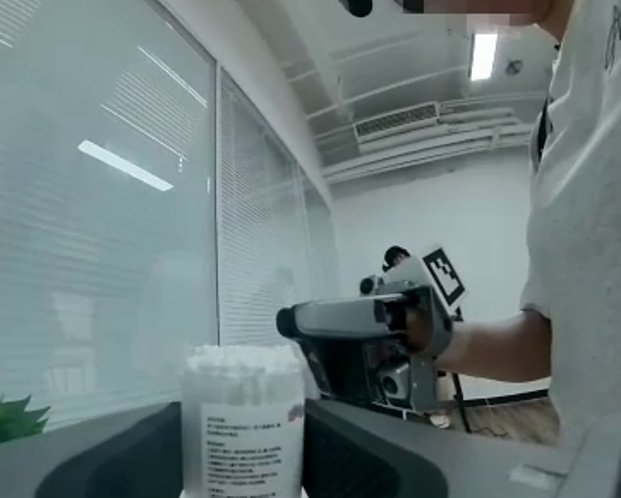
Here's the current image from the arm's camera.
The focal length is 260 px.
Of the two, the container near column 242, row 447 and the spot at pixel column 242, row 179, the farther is the spot at pixel column 242, row 179.
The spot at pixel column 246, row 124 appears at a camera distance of 132.8 centimetres.
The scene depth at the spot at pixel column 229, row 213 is 98.9 centimetres.
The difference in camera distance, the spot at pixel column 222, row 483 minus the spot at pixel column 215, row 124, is -96.5 centimetres.
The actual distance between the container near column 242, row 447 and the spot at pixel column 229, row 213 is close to 99.6 centimetres.
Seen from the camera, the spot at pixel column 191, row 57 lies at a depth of 94.2 centimetres.
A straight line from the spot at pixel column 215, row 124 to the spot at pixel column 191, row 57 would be 34.3 centimetres long.
